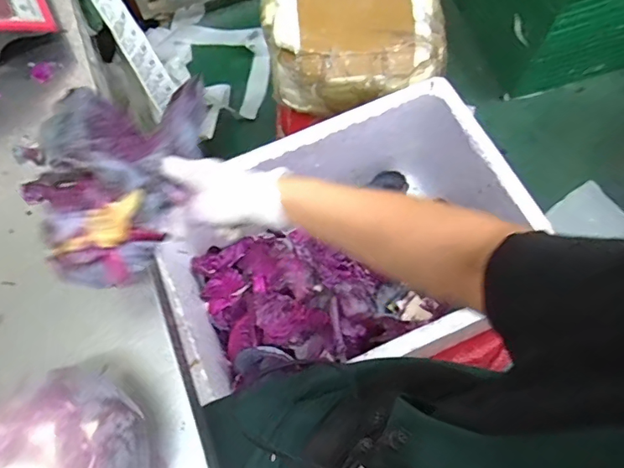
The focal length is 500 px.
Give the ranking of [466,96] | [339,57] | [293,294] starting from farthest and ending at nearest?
1. [466,96]
2. [293,294]
3. [339,57]

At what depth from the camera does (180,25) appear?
1.77 meters

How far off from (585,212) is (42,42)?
4.543 feet

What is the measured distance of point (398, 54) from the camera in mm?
868

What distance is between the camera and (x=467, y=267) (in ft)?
1.31

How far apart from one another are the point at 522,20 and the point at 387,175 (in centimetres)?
72.9

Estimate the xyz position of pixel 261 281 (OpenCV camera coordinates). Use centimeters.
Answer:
(-9.7, 9.1, 95.9)

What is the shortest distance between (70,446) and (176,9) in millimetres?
1738

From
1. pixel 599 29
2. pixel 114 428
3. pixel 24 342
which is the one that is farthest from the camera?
pixel 599 29

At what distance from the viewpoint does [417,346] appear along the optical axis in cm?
69.6

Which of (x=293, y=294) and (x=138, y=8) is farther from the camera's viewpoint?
(x=138, y=8)

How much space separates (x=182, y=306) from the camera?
0.75 meters

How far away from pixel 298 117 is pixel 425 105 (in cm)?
26.5

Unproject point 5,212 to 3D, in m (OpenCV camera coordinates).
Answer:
(-0.354, -0.025, 0.575)

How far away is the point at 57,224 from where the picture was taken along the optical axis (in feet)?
1.48

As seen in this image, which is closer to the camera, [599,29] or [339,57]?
[339,57]

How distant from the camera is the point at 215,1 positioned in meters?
1.82

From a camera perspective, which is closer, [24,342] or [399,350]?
[24,342]

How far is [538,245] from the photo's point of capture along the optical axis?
37.2 cm

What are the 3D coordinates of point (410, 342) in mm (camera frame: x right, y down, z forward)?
(137, 151, 699)

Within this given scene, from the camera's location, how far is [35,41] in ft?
2.19

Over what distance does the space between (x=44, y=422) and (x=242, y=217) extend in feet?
0.76

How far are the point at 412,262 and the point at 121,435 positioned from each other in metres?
0.27
